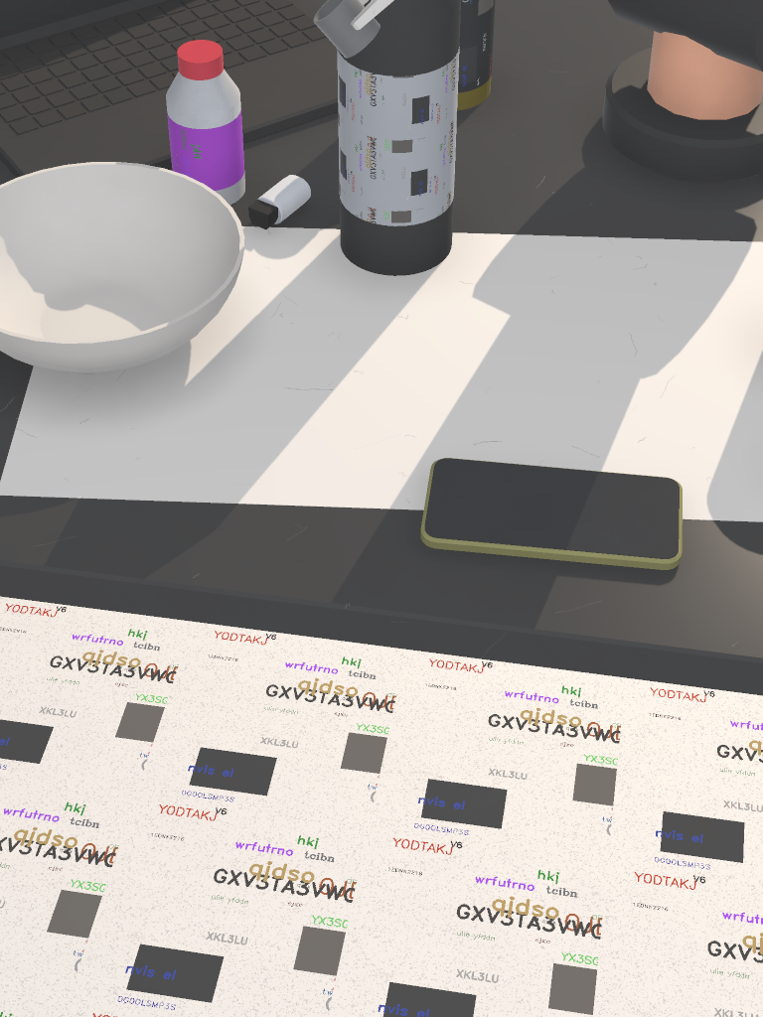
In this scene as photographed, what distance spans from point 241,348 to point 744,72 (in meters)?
0.410

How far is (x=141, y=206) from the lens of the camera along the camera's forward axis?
1205 millimetres

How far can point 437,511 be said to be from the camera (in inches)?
40.79

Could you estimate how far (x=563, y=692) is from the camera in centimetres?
195.8

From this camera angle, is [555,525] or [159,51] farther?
[159,51]

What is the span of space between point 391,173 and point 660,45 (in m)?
0.250

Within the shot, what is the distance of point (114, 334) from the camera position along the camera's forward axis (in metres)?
1.158

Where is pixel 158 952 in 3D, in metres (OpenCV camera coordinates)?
(-0.211, 0.421, 1.725)

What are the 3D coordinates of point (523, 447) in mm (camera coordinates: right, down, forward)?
(85, -37, 1088)

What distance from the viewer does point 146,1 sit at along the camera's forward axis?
1.442 meters

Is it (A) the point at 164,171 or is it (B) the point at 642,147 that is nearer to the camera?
(A) the point at 164,171

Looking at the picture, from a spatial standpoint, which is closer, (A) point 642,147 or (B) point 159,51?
(A) point 642,147

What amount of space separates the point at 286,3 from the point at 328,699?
0.788 metres

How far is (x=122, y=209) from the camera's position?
120.7 centimetres

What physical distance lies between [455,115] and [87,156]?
0.287 meters

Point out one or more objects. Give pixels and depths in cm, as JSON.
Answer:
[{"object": "laptop", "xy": [127, 67], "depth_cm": 137.5}, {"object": "cap", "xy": [342, 28], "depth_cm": 91.9}]

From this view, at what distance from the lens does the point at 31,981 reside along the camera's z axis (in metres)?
1.703

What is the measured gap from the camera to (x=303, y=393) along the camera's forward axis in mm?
1123
